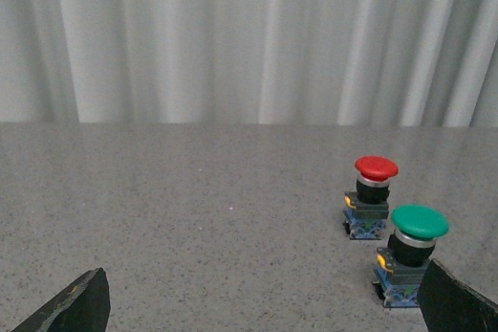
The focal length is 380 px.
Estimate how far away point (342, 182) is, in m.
0.486
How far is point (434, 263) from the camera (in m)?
0.097
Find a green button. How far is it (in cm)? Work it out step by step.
Location: (416, 220)
Edge pixels: (394, 221), (447, 221)
Size in pixels = 447 - 394 = 53 px
Actual size ≈ 3.7 cm
Distance from the camera = focal length * actual size / size in pixels = 380 * 3.7 / 53 = 26.5 cm
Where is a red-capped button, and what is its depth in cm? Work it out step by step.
Location: (375, 167)
Edge pixels: (357, 168), (398, 168)
Size in pixels = 398 - 357 = 41 px
Actual size ≈ 3.6 cm
Distance from the camera = focal length * actual size / size in pixels = 380 * 3.6 / 41 = 33.4 cm
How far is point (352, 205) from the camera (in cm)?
36.4
